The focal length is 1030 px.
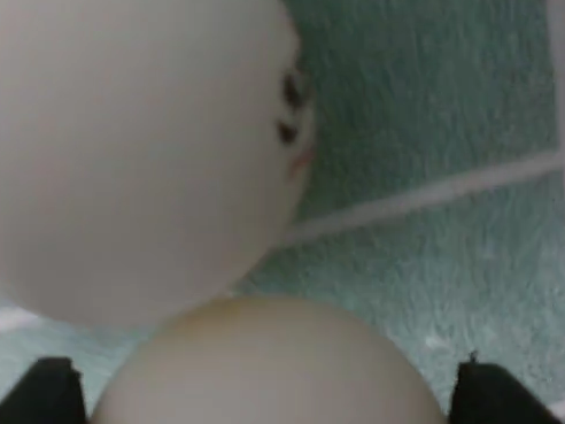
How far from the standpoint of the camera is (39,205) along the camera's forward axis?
0.277 ft

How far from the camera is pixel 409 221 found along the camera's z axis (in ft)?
0.439

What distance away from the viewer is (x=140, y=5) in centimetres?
8.3

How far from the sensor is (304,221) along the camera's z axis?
13.1 centimetres

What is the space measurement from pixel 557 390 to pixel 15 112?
98 mm

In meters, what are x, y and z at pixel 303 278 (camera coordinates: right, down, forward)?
(0.003, 0.009, 0.135)

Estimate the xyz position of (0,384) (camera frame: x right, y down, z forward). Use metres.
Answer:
(-0.037, 0.023, 0.138)

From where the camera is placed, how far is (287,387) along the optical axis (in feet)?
0.316

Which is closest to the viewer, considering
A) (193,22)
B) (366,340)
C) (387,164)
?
(193,22)

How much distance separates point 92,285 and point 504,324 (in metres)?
0.073

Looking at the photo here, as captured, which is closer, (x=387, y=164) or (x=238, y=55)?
(x=238, y=55)

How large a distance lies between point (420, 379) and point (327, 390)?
14 mm

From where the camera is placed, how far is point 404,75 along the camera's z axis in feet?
0.405

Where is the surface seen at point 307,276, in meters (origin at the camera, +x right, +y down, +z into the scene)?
(0.003, 0.008, 0.135)

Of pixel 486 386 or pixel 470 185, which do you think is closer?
pixel 486 386

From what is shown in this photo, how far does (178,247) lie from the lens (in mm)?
88

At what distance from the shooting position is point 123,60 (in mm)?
82

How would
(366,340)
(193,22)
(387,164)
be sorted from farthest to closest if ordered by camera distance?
(387,164) → (366,340) → (193,22)

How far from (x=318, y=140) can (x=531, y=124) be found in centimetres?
2.7

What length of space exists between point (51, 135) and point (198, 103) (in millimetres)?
12

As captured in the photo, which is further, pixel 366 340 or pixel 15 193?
pixel 366 340

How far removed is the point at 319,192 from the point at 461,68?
0.023 m

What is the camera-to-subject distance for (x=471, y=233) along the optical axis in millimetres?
136
